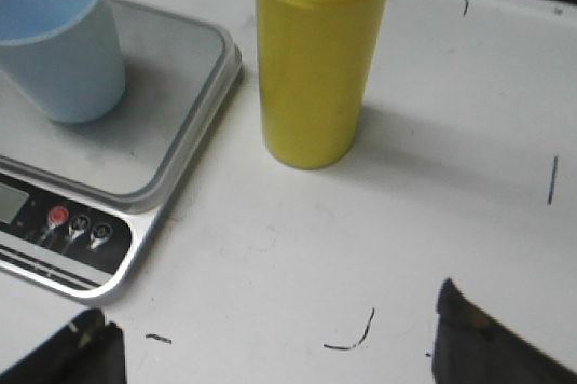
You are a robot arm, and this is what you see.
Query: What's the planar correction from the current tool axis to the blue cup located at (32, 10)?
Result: Left 13.4 cm, up 6.4 cm.
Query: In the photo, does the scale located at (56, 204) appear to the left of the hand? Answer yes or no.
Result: Yes.
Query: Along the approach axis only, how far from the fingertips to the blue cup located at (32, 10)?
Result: About 21.6 cm.
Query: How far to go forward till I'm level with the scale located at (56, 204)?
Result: About 19.6 cm.
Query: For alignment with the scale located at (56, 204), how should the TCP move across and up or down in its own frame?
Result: Left 12.8 cm, down 4.4 cm.
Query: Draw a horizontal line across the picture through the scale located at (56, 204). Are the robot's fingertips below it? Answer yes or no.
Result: Yes.
